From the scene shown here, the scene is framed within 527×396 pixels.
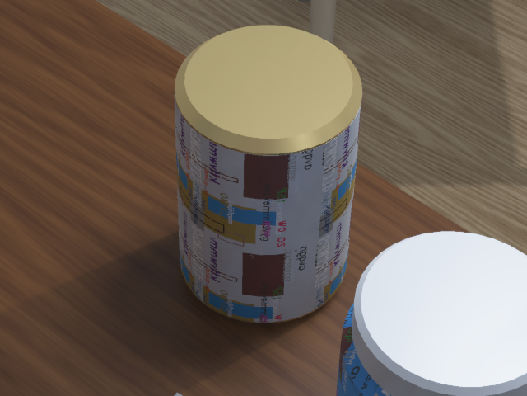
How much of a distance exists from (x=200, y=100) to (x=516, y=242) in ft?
4.206

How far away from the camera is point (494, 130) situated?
1.942 m

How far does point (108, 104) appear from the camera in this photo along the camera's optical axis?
2.400 ft

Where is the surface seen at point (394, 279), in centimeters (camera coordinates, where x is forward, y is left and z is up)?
(45.9, -4.0, -2.5)

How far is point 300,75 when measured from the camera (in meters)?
0.585

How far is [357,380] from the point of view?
0.455 m

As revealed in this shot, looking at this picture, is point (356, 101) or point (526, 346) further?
point (356, 101)

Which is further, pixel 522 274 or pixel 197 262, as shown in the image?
pixel 197 262

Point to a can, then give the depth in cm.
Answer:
[266, 171], 56.7 cm

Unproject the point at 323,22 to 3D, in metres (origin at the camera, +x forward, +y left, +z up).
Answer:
(1.648, -0.066, 0.194)

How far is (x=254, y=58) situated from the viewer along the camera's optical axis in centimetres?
59.1

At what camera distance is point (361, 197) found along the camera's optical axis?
2.270 ft

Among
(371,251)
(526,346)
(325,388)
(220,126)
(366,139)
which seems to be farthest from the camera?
(366,139)

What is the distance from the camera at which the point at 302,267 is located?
61.3 cm

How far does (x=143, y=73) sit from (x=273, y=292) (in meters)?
0.176

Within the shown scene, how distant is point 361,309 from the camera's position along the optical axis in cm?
45.1

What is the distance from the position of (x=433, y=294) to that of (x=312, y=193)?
13.5 centimetres

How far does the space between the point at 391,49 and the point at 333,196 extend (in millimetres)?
1477
